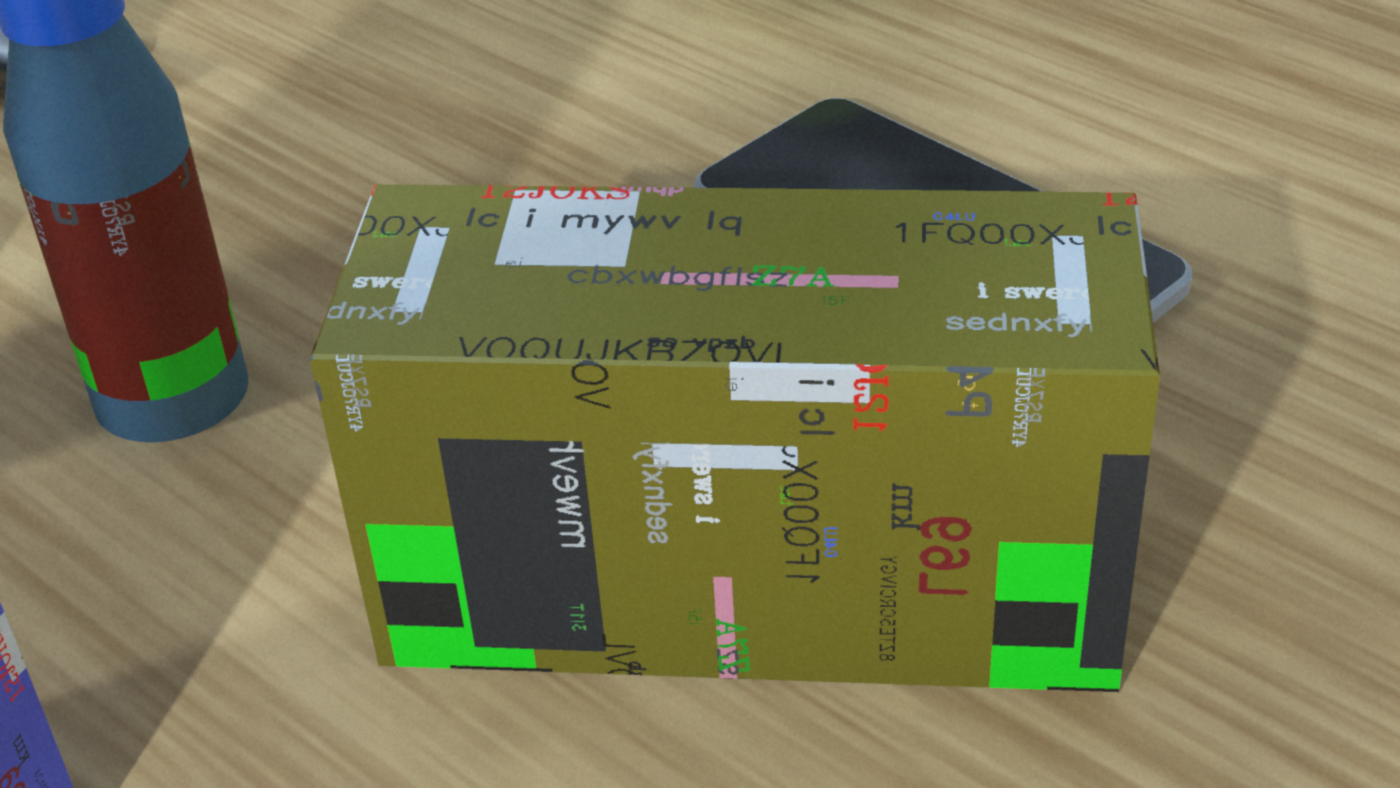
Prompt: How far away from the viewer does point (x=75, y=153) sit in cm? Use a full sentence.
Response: The z-distance from the camera to point (x=75, y=153) is 48.9 cm.

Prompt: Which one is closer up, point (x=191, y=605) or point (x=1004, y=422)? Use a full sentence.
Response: When point (x=191, y=605) and point (x=1004, y=422) are compared by distance to the camera, the closer is point (x=1004, y=422).

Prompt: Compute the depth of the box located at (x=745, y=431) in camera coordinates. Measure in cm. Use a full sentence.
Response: The distance from the camera to the box located at (x=745, y=431) comes out to 42.2 cm.

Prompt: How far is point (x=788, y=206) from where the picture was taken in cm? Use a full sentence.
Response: In this image, the depth of point (x=788, y=206) is roughly 45.2 cm.

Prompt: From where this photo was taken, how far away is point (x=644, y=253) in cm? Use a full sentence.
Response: The camera sees point (x=644, y=253) at a depth of 44.1 cm.

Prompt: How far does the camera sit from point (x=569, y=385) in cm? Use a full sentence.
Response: Point (x=569, y=385) is at a depth of 41.8 cm.

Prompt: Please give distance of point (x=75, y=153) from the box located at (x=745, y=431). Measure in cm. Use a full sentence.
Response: As the crow flies, point (x=75, y=153) to the box located at (x=745, y=431) is 18.8 cm.

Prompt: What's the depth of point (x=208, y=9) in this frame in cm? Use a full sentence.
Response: In camera coordinates, point (x=208, y=9) has a depth of 73.4 cm.

